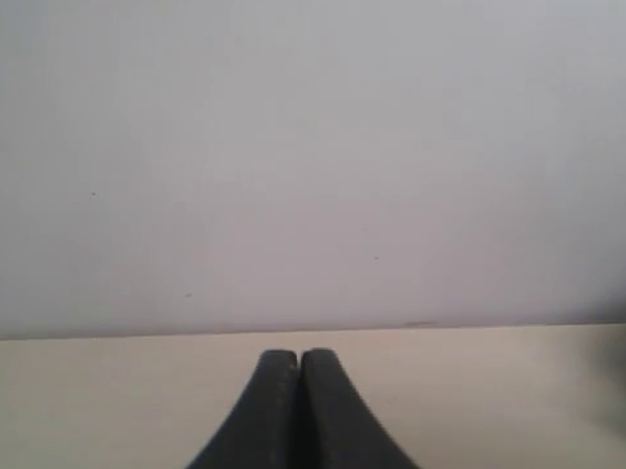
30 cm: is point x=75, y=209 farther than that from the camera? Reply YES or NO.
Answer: YES.
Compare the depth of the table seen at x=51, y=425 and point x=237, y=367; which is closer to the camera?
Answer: table seen at x=51, y=425
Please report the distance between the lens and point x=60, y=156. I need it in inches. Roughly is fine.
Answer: 26
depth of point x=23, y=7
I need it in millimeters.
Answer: 615
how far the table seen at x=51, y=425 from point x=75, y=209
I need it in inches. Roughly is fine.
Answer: 9
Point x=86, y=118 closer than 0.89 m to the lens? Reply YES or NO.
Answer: YES.
